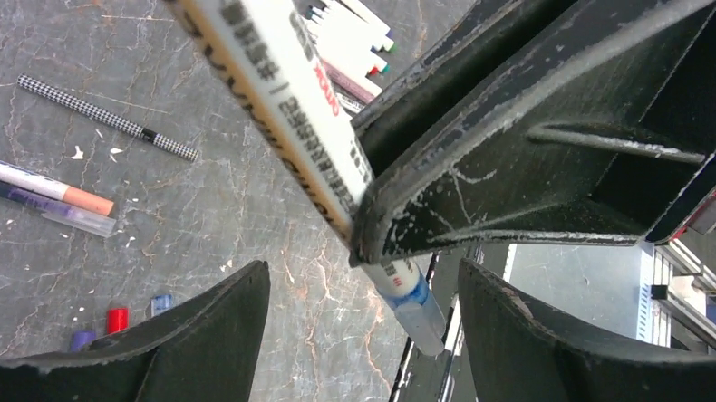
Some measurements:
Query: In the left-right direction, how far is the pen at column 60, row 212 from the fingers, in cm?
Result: left 22.0
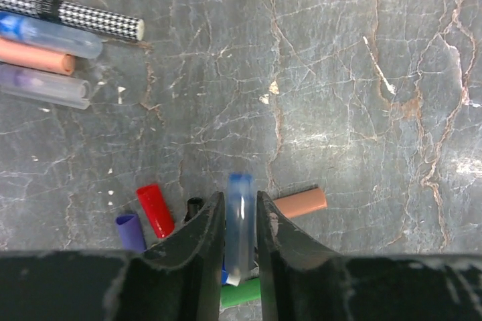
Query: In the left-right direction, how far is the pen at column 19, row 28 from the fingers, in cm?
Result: left 9.7
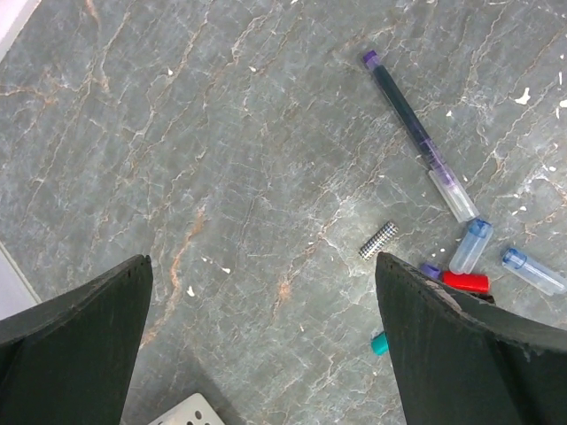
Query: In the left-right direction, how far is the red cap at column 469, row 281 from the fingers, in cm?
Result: right 15.1
